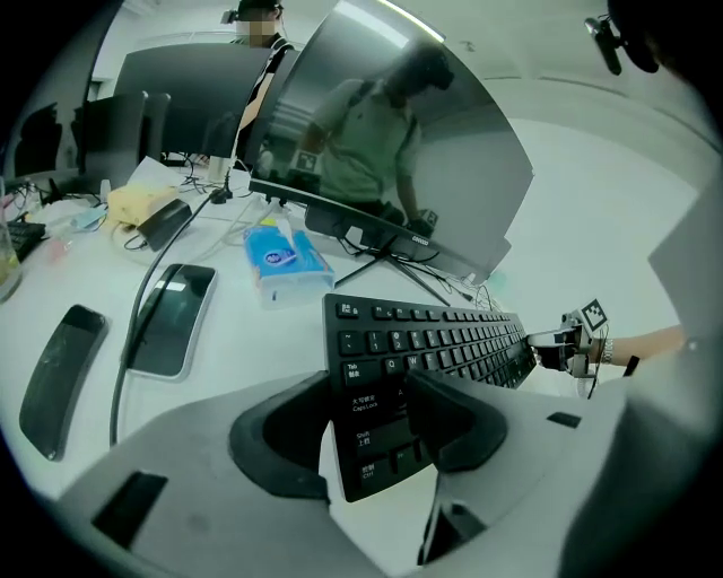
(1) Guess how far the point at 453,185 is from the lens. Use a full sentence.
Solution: In this image, the depth of the point at 453,185 is roughly 27.5cm.
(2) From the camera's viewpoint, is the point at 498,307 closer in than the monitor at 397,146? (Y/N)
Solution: N
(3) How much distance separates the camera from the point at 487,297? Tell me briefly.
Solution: The point at 487,297 is at a depth of 67.2cm.
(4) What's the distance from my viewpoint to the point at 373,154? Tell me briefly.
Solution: The depth at the point at 373,154 is 20.7cm.
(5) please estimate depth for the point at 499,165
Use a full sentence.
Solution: From the viewpoint of this photo, the point at 499,165 is 27.3cm away.
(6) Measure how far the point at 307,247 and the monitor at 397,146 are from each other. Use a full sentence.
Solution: Between the point at 307,247 and the monitor at 397,146, the distance is 20.2cm.
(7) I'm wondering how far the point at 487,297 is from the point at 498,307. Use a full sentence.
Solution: From the point at 498,307 to the point at 487,297 it is 7.4cm.
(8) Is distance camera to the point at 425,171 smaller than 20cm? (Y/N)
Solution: N
